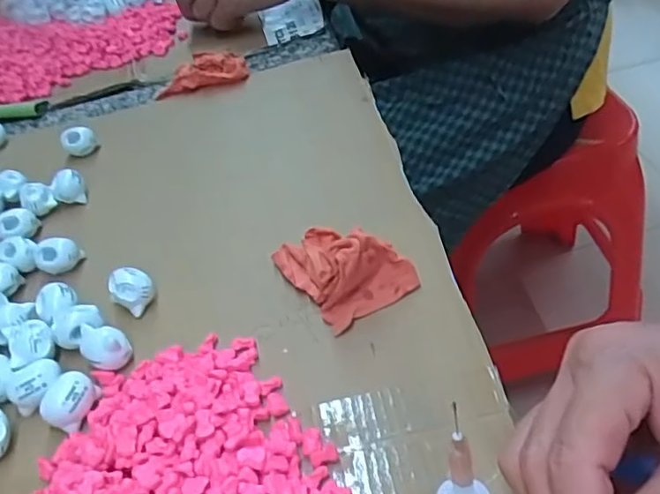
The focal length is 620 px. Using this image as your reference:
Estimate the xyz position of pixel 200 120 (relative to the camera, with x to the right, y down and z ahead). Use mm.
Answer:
(-101, -99, 483)

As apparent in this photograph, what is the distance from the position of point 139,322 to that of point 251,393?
9.2 cm

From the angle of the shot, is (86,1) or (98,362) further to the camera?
(86,1)

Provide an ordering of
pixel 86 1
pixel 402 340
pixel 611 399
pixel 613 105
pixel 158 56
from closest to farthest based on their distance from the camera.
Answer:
pixel 611 399 → pixel 402 340 → pixel 158 56 → pixel 86 1 → pixel 613 105

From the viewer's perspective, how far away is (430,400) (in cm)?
27.6

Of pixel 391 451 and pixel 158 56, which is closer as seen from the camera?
pixel 391 451

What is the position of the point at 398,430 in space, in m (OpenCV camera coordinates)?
(0.029, 0.079, 0.266)

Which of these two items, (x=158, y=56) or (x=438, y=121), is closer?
(x=158, y=56)

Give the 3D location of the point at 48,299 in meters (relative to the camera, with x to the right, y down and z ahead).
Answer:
(-0.153, 0.028, 0.335)

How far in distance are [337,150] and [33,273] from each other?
0.218 m

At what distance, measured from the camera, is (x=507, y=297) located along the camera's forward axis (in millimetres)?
1273

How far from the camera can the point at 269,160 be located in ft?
1.488

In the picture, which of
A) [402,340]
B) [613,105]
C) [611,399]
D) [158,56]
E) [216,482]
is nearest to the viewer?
[611,399]

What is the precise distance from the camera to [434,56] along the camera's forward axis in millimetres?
637

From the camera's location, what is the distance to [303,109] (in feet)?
1.533

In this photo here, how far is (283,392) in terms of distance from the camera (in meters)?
0.286

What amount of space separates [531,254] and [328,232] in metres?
1.007

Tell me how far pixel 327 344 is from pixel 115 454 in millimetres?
107

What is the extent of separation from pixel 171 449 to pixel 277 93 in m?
0.310

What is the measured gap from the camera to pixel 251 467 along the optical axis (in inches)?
9.79

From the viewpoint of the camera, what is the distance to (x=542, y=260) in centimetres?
125.2

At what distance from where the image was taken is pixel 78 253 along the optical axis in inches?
14.56
